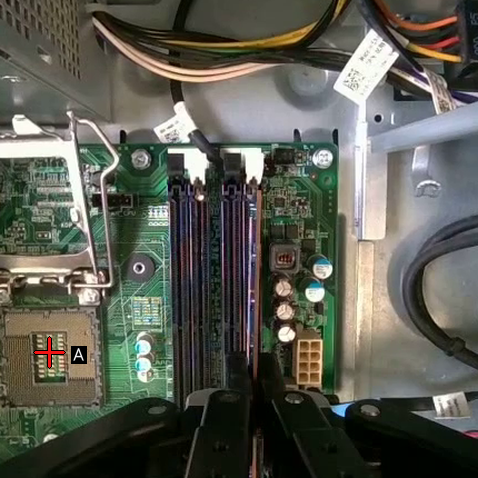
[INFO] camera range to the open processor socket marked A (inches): 7
